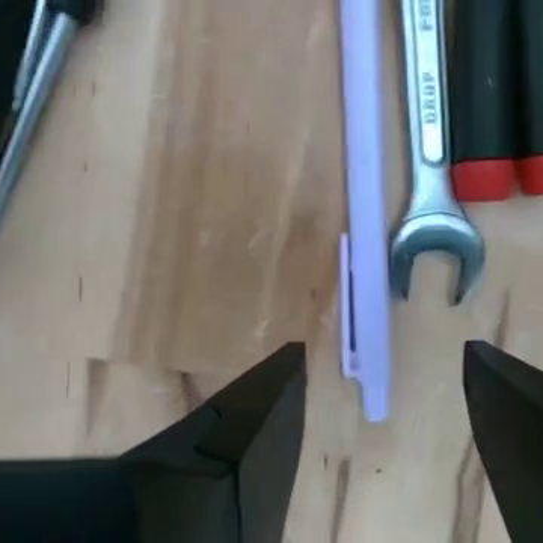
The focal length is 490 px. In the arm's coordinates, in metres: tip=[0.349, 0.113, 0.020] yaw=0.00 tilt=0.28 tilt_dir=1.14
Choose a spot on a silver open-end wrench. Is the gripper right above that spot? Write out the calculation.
Silver open-end wrench: pixel (426, 166)
Spot straight below the gripper: (370, 335)
Offset right in the picture ≈ 0.014 m
Offset up in the picture ≈ 0.044 m
Picture right, in the arm's axes = (cos(yaw), sin(yaw)) = (cos(0.00), sin(0.00)) = (1.000, 0.000)
Picture up, in the arm's axes = (-sin(yaw), cos(yaw)) = (0.000, 1.000)
Move = offset right × picture right + offset up × picture up = 0.014 × (1.000, 0.000) + 0.044 × (0.000, 1.000) = (0.014, 0.044) m
Goal = tip + move = (0.349, 0.113) + (0.014, 0.044) = (0.363, 0.157) m
Distance to move = √(0.014² + 0.044²) = 0.046 m
Lined up (within 0.02 m)? 0.046 ≥ 0.02, so no
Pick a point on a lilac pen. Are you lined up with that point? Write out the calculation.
Lilac pen: pixel (362, 227)
Spot straight below the gripper: (370, 335)
Offset right in the picture ≈ -0.002 m
Offset up in the picture ≈ 0.029 m
Picture right, in the arm's axes = (cos(yaw), sin(yaw)) = (cos(0.00), sin(0.00)) = (1.000, 0.000)
Picture up, in the arm's axes = (-sin(yaw), cos(yaw)) = (0.000, 1.000)
Move = offset right × picture right + offset up × picture up = -0.002 × (1.000, 0.000) + 0.029 × (0.000, 1.000) = (-0.002, 0.029) m
Goal = tip + move = (0.349, 0.113) + (-0.002, 0.029) = (0.347, 0.142) m
Distance to move = √((-0.002)² + 0.029²) = 0.029 m
Lined up (within 0.02 m)? 0.029 ≥ 0.02, so no
